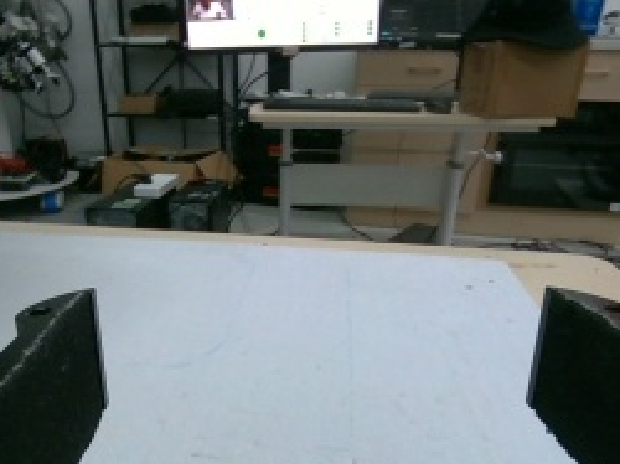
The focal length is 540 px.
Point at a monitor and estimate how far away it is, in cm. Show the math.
Position in the image: (244, 26)
Opposite edges: (187, 24), (378, 24)
Size in pixels = 378 - 187 = 191 px
Actual size ~ 59.2 cm
Distance from the camera = focal length * actual size / size in pixels = 540 * 59.2 / 191 = 167.4 cm
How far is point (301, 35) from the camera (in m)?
1.671
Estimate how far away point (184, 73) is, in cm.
313.8
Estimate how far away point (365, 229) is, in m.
2.628
